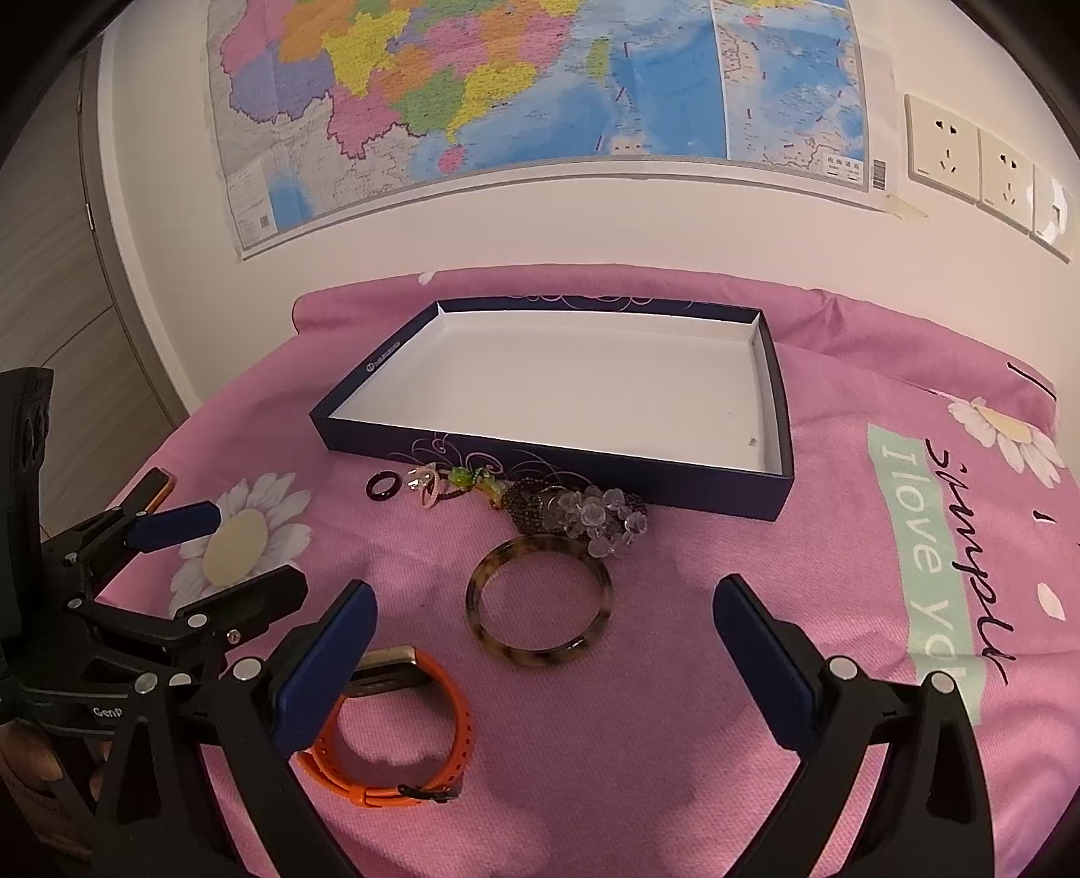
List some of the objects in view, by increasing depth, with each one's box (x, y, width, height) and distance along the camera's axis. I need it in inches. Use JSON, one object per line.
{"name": "orange smartwatch", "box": [298, 646, 177, 162], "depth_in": 5.3}
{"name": "dark blue box lid", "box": [310, 296, 484, 224], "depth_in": 6.9}
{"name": "clear beaded hair tie", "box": [503, 479, 145, 80], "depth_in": 7.4}

